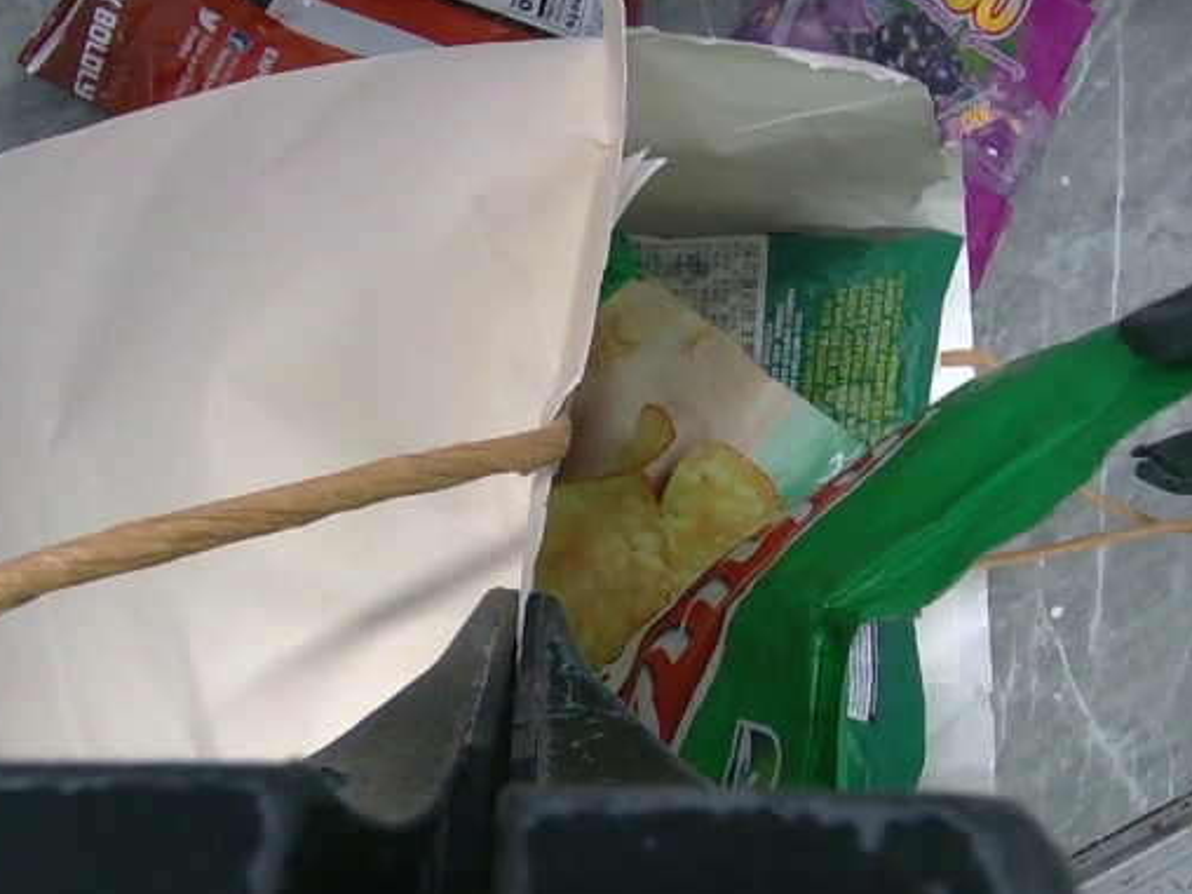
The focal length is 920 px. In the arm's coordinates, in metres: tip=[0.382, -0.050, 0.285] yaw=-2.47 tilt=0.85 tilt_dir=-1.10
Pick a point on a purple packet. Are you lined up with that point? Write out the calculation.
Purple packet: at (974, 15)
Going straight down, the gripper lands at: (443, 515)
Offset right in the picture ≈ 0.226 m
Offset up in the picture ≈ 0.220 m
Picture right, in the arm's axes = (cos(yaw), sin(yaw)) = (cos(-2.47), sin(-2.47)) = (-0.783, -0.622)
Picture up, in the arm's axes = (-sin(yaw), cos(yaw)) = (0.622, -0.783)
Move = offset right × picture right + offset up × picture up = 0.226 × (-0.783, -0.622) + 0.220 × (0.622, -0.783) = (-0.040, -0.313) m
Goal = tip + move = (0.382, -0.050) + (-0.040, -0.313) = (0.342, -0.363) m
Length of the move = √((-0.040)² + (-0.313)²) = 0.316 m
Lined up (within 0.02 m)? 0.316 ≥ 0.02, so no
